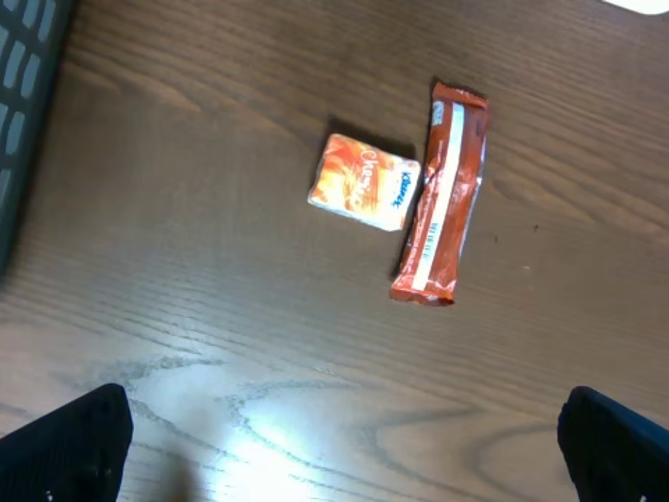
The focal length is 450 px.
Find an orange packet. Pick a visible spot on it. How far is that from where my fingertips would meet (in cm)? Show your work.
Where the fingertips would meet: pixel (337, 412), depth: about 9.5 cm
Orange packet: pixel (424, 285), depth: about 34.9 cm
Ahead = object depth - fingertip depth = 34.9 - 9.5 = 25.4 cm
Right of the fingertips: about 6.4 cm
Down from the fingertips: about -0.8 cm
Straight-line distance = sqrt(ahead^2 + right^2 + down^2) = sqrt(25.4^2 + 6.4^2 + (-0.8)^2) = 26.2 cm
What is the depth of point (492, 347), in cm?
38.8
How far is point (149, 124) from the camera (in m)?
0.339
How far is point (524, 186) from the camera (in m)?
0.383
